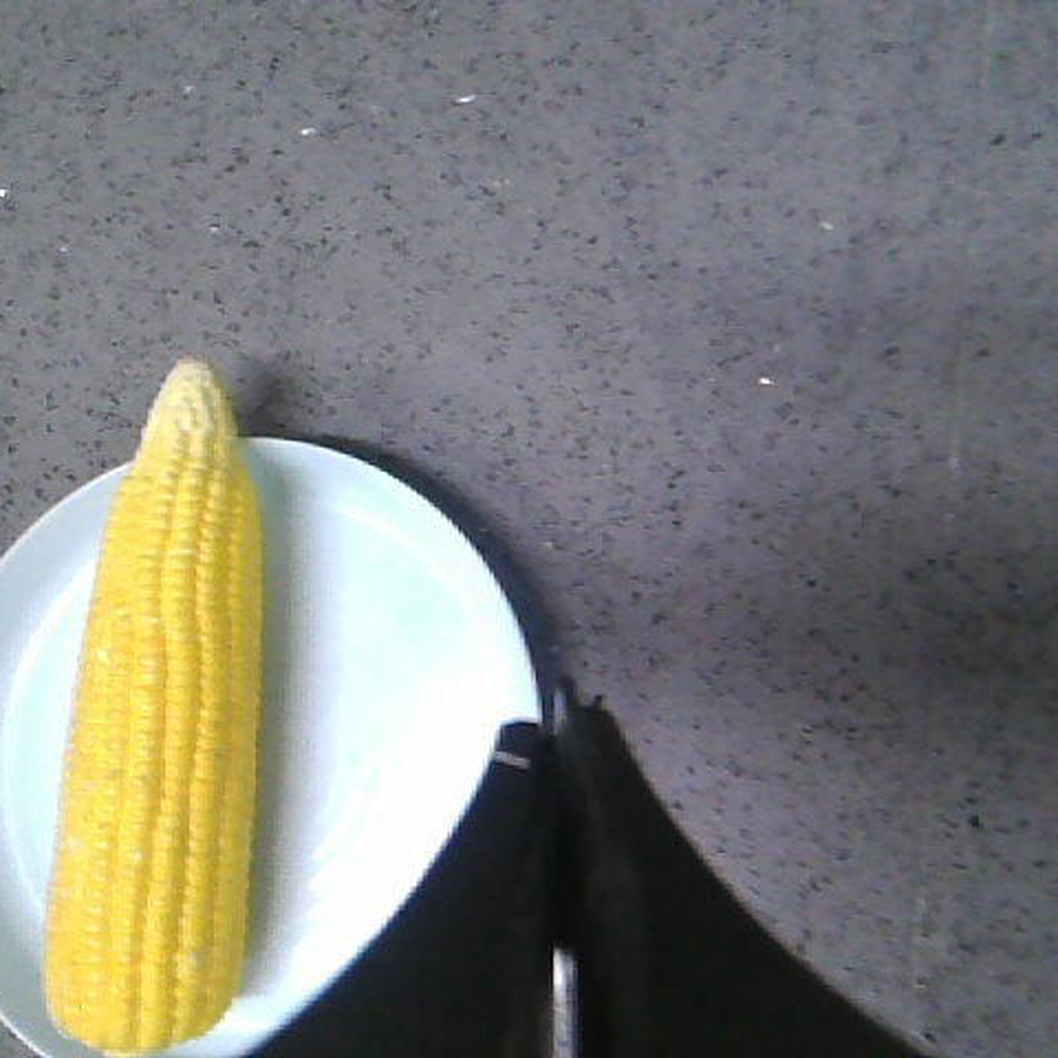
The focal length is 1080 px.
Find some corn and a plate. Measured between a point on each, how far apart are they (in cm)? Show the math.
Corn: pixel (144, 931), depth ≈ 27.1 cm
Plate: pixel (400, 671), depth ≈ 31.0 cm
Gap across the image ≈ 8.2 cm
Depth gap = 31.0 - 27.1 = 3.9 cm
Straight-line distance = √(gap across the image² + depth gap²) = √(8.2² + 3.9²) = 9.1 cm
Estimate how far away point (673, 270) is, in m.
0.324
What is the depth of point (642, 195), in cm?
33.0
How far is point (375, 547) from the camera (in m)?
0.308
